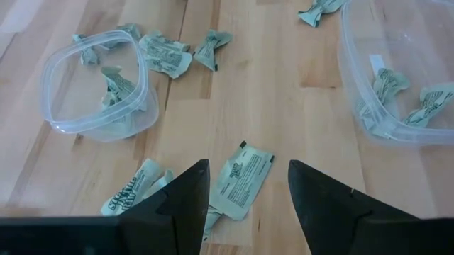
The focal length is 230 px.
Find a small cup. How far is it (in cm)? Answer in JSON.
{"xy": [99, 85], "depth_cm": 24.9}
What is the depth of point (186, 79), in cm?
24.0
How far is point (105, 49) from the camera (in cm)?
27.1
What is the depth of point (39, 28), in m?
0.30
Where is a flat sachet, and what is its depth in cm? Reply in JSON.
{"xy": [241, 180], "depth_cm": 18.6}
